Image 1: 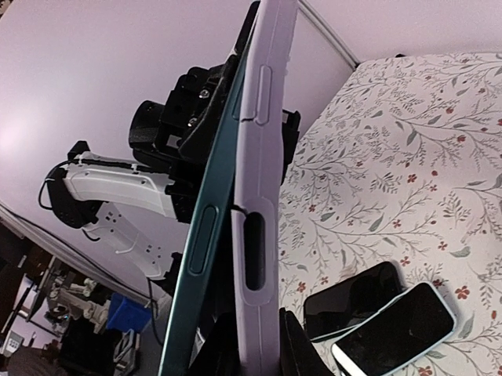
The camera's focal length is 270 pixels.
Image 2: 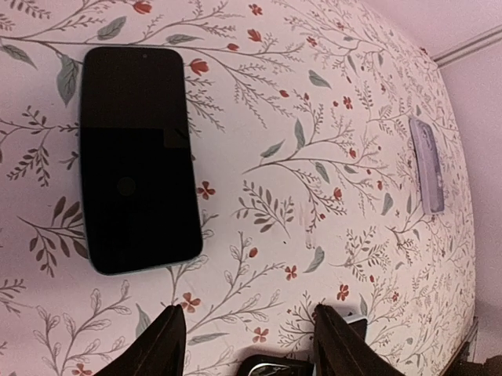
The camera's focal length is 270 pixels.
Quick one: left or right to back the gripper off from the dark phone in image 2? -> Right
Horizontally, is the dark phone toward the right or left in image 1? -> Right
